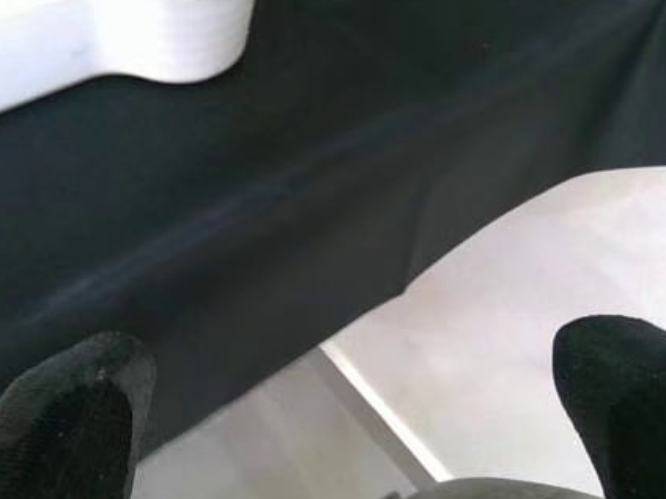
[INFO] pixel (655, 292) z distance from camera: 48.4 centimetres
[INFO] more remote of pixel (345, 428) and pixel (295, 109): pixel (345, 428)
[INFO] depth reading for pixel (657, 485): 7.4 centimetres
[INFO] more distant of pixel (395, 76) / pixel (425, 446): pixel (425, 446)
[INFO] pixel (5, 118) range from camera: 19.8 centimetres
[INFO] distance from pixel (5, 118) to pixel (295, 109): 9.3 centimetres
